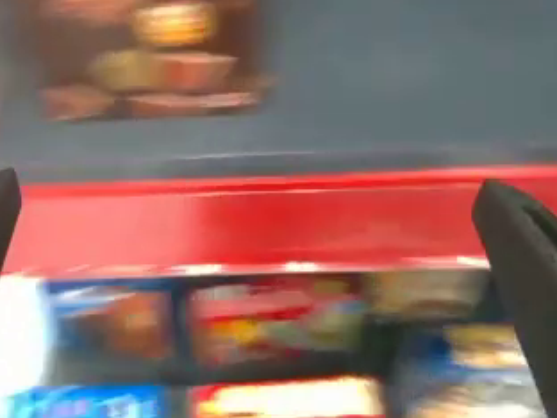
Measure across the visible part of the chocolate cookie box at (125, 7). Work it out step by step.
Physical size: about 8.0 cm
Endpoints: (17, 12), (256, 2)
Size in the image = sqrt((256 - 17)^2 + (12 - 2)^2) = 239 px
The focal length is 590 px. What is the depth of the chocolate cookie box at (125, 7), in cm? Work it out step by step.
Depth = focal length * physical size / size in the image = 590 * 8.0 / 239 = 19.7 cm
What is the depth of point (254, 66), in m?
0.216
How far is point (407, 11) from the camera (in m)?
0.269
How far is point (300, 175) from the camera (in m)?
0.219
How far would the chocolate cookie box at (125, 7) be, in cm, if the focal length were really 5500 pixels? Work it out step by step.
Depth = focal length * physical size / size in the image = 5500 * 8.0 / 239 = 184.1 cm
